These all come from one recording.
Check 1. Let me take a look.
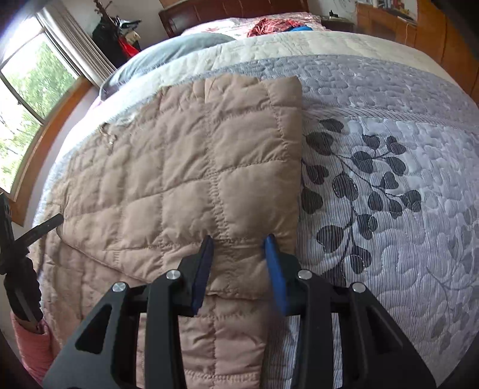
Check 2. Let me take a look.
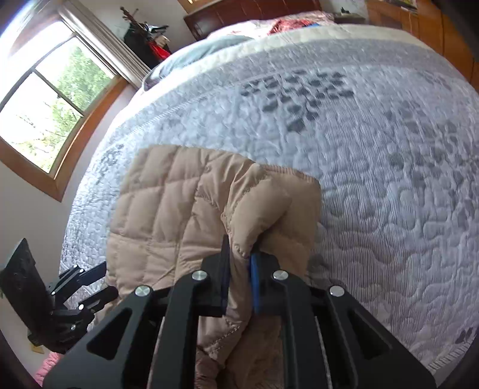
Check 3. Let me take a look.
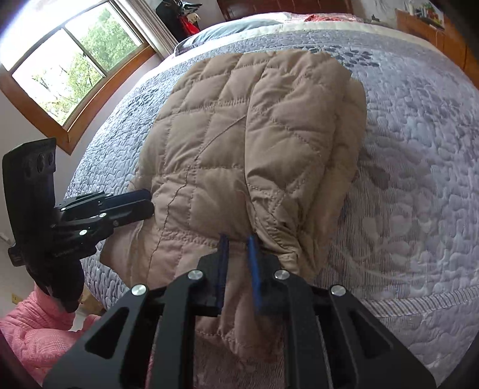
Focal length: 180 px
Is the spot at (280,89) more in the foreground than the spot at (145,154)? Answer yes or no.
yes

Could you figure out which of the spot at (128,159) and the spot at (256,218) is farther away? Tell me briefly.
The spot at (128,159), by depth.

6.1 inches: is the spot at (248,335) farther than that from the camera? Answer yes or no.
no

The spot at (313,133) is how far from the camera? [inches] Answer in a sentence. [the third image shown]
Its depth is about 4.4 inches.

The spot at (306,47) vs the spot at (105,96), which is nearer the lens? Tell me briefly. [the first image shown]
Should be the spot at (306,47).

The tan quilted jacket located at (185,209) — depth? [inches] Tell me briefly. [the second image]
Roughly 5.6 inches.

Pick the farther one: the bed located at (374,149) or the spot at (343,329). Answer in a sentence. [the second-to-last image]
The bed located at (374,149) lies farther out.

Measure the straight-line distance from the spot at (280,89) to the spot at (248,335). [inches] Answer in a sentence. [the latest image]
It's about 7.1 inches.

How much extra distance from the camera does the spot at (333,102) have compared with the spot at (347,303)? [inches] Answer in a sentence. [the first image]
The gap is 4.4 inches.

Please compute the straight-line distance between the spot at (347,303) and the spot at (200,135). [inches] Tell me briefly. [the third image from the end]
Somewhere around 6.5 inches.

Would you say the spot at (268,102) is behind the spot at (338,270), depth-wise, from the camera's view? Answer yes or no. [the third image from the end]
yes

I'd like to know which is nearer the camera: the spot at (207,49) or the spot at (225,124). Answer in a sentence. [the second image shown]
It looks like the spot at (225,124) is nearer.

